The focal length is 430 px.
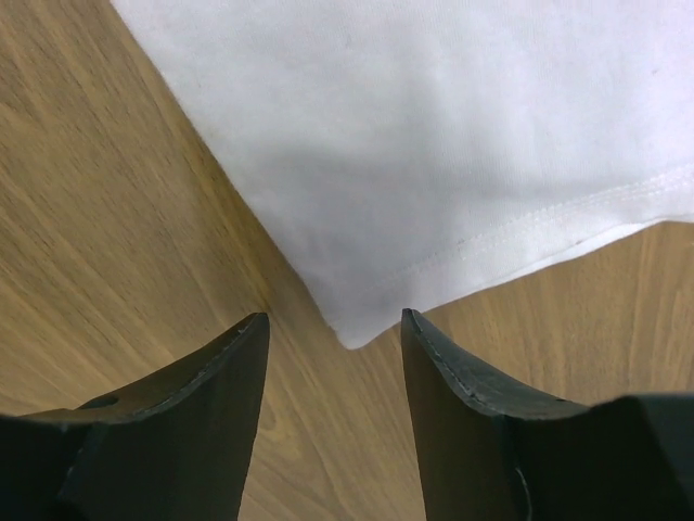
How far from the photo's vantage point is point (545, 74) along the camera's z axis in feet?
0.38

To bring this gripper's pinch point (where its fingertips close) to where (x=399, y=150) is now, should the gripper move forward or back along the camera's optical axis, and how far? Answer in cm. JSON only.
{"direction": "back", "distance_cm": 2.5}

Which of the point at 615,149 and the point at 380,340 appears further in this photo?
the point at 380,340

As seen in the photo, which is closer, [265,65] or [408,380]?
[265,65]

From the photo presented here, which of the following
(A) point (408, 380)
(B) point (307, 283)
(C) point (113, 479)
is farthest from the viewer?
(B) point (307, 283)

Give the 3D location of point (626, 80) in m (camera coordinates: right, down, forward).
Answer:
(0.076, -0.050, 0.116)

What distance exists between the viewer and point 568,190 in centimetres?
13.5

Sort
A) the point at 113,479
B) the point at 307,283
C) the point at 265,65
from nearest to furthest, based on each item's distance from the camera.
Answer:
the point at 113,479, the point at 265,65, the point at 307,283

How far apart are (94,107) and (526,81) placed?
11.6 cm

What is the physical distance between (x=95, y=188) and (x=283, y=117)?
2.36 inches

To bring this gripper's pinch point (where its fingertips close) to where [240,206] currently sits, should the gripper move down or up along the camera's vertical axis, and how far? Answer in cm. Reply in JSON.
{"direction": "up", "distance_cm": 3.7}

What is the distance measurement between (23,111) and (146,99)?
0.03 metres

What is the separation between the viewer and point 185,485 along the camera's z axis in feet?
0.24

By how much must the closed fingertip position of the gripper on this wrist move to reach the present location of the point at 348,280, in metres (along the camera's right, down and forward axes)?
(0.005, -0.013, 0.003)

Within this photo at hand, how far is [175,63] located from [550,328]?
163 mm

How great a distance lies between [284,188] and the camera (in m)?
0.13

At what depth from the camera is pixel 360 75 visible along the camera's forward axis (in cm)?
11.2

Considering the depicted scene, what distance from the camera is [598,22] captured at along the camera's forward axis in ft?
0.35

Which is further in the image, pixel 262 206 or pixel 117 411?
pixel 262 206

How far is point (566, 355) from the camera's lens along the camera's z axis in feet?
0.61

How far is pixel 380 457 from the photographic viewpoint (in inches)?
8.80

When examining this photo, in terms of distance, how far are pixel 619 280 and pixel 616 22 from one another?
0.309 ft

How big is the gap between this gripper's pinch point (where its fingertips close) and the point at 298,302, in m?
0.02

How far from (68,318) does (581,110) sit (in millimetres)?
182

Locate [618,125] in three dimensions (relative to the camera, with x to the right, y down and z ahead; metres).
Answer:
(0.078, -0.040, 0.123)

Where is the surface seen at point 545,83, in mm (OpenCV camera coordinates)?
(54, -49, 116)

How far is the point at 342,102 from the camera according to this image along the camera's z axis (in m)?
0.12
